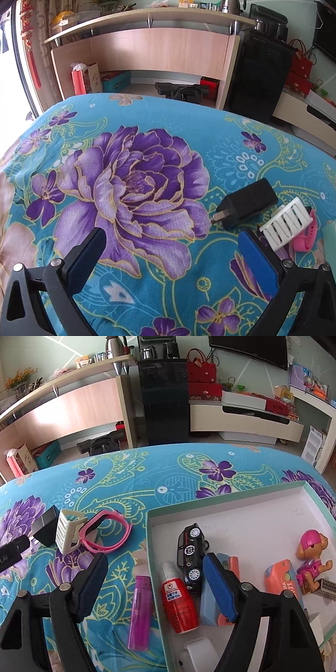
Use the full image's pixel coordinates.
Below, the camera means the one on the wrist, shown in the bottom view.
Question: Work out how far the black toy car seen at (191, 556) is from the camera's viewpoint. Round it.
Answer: 14 cm

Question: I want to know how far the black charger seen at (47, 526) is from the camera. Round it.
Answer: 16 cm

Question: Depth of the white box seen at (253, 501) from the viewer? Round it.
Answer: 21 cm

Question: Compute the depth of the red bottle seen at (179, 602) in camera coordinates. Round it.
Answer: 12 cm

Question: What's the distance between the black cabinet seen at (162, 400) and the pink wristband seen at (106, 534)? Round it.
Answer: 106 cm

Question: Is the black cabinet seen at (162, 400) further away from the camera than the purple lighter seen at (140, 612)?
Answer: Yes

